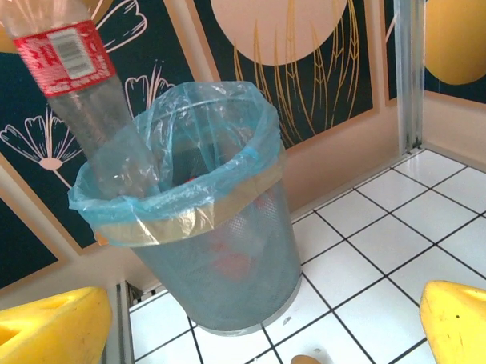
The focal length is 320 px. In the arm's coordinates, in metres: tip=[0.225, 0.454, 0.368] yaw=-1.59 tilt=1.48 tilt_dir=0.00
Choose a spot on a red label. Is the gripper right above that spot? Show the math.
Red label: at (66, 58)
Where the gripper would land: below the image
Gap right in the image ≈ -0.138 m
Gap up in the image ≈ 0.202 m
Image right, in the arm's axes = (cos(yaw), sin(yaw)) = (cos(-1.59), sin(-1.59)) = (-0.019, -1.000)
Image up, in the arm's axes = (-sin(yaw), cos(yaw)) = (1.000, -0.019)
Move = gap right × image right + gap up × image up = -0.138 × (-0.019, -1.000) + 0.202 × (1.000, -0.019) = (0.205, 0.134) m
Target = tip + move = (0.225, 0.454) + (0.205, 0.134) = (0.430, 0.588) m
Length of the move = √(0.205² + 0.134²) = 0.245 m
Lined up (within 0.02 m)? 0.245 ≥ 0.02, so no
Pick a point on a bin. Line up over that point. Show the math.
Bin: at (237, 286)
Where the gripper would land: below the image
Gap right in the image ≈ -0.090 m
Gap up in the image ≈ 0.212 m
Image right, in the arm's axes = (cos(yaw), sin(yaw)) = (cos(-1.59), sin(-1.59)) = (-0.019, -1.000)
Image up, in the arm's axes = (-sin(yaw), cos(yaw)) = (1.000, -0.019)
Move = gap right × image right + gap up × image up = -0.090 × (-0.019, -1.000) + 0.212 × (1.000, -0.019) = (0.214, 0.086) m
Target = tip + move = (0.225, 0.454) + (0.214, 0.086) = (0.439, 0.540) m
Length of the move = √(0.214² + 0.086²) = 0.231 m
Lined up to begin with (within 0.02 m)? 0.231 ≥ 0.02, so no
